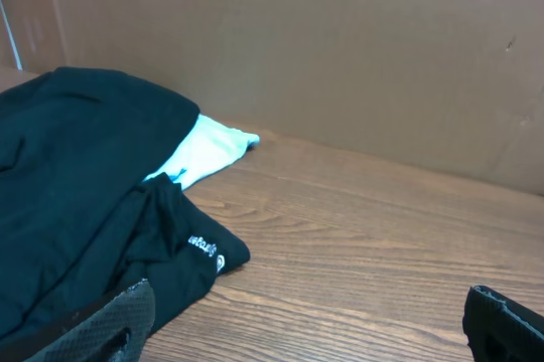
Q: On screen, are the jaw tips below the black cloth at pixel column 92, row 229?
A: Yes
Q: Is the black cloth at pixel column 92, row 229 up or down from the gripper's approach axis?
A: Down
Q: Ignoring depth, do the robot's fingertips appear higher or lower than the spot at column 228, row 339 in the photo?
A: Higher
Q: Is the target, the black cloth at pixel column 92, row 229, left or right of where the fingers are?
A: Left
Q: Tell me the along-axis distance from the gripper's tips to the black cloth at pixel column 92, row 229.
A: 15.7 cm
